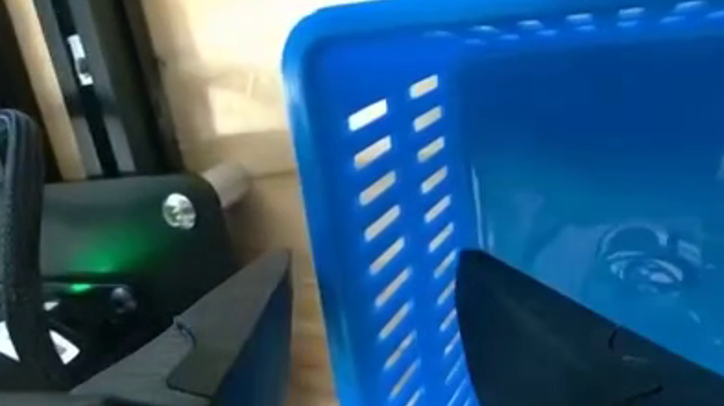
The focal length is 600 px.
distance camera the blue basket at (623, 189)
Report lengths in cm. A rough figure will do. Approximately 14 centimeters
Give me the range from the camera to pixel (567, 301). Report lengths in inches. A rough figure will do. Approximately 3 inches
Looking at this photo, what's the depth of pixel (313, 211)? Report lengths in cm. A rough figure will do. Approximately 10 centimeters
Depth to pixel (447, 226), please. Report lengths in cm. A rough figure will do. Approximately 14 centimeters
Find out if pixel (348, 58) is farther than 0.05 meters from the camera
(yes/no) Yes
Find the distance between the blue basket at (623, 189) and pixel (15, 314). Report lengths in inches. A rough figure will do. Approximately 5 inches
